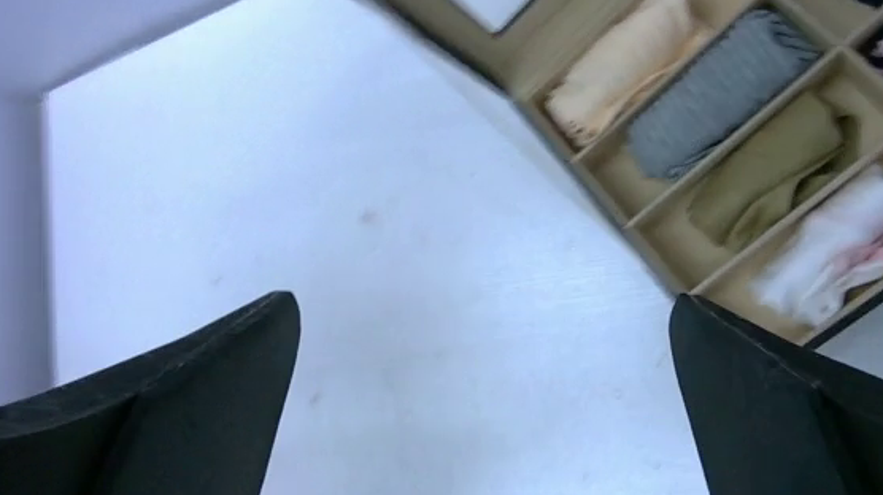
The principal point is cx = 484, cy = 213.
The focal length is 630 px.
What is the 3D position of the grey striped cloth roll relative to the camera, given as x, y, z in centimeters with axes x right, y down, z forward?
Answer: (16.4, -9.5, 36.8)
